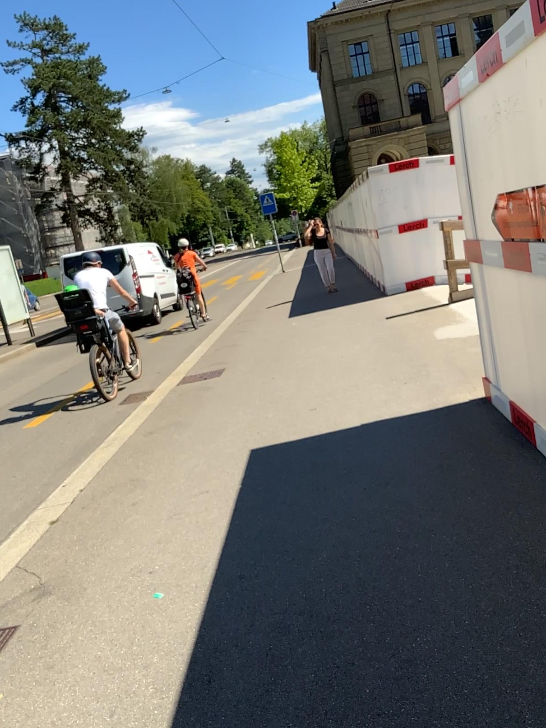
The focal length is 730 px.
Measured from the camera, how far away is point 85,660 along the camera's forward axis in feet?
9.15

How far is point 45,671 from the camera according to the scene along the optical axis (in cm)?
278

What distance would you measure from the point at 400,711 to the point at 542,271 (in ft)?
6.43

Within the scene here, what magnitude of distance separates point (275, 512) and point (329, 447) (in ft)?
3.21

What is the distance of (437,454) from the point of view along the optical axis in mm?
4170

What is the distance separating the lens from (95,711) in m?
2.45

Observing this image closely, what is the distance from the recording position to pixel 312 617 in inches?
107

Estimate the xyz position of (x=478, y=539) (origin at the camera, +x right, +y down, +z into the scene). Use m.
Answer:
(0.87, 0.74, 3.05)

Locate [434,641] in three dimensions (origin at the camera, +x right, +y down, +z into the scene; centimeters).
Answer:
(54, 92, 241)

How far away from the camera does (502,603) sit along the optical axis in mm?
2540

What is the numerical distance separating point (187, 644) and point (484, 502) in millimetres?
1533

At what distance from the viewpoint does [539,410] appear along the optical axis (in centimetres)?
366

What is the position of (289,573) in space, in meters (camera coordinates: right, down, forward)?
(0.07, 0.90, 3.11)

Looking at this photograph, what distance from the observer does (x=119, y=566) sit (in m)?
3.65

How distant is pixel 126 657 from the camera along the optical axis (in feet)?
9.00
